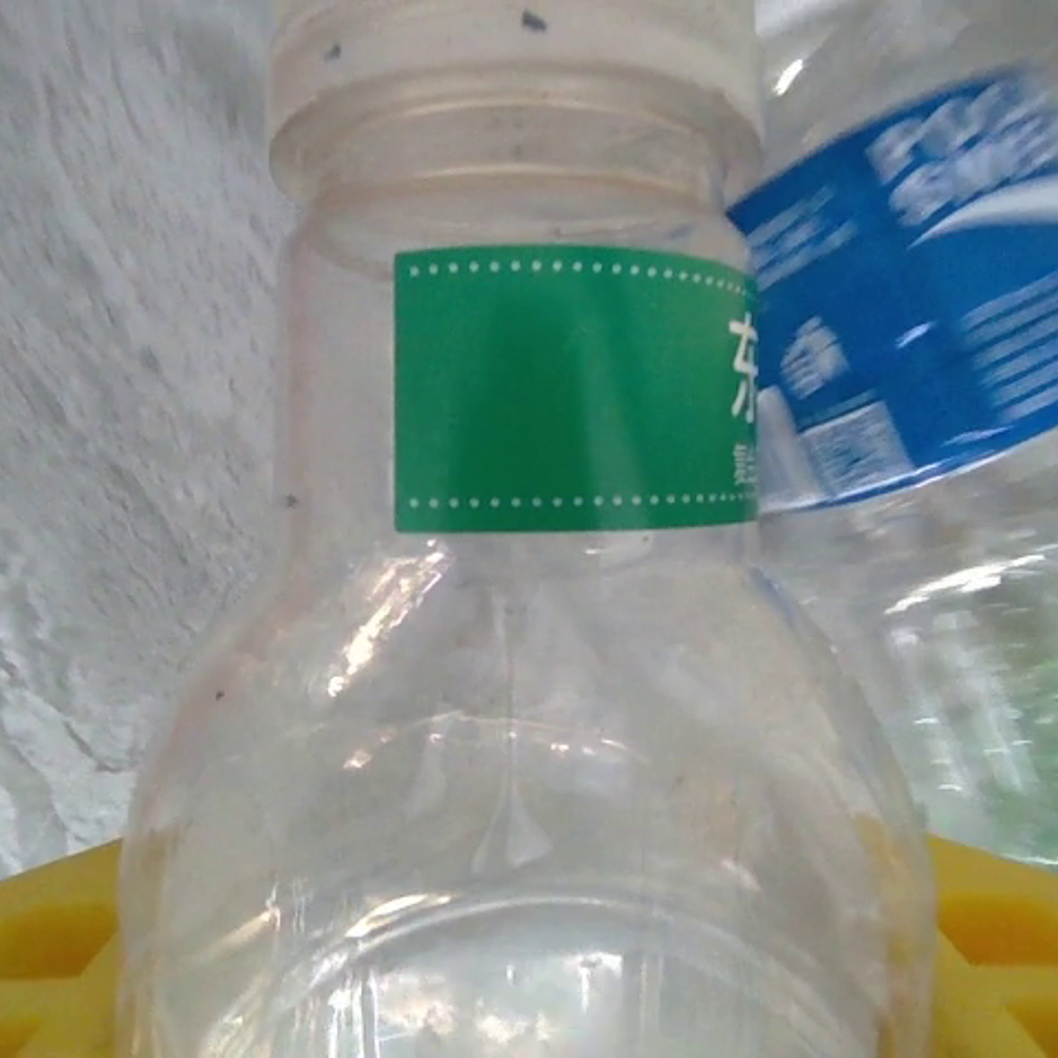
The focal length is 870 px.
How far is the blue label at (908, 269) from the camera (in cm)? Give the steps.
Actual size ≈ 4.7 cm
Edge pixels: (860, 128), (975, 462)
Size in pixels = √((975 − 860)² + (462 − 128)²) = 353 px
Distance = focal length × actual size ÷ size in pixels = 870 × 4.7 ÷ 353 = 11.6 cm
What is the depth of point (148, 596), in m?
0.156
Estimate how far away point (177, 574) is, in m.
0.157
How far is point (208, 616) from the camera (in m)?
0.158
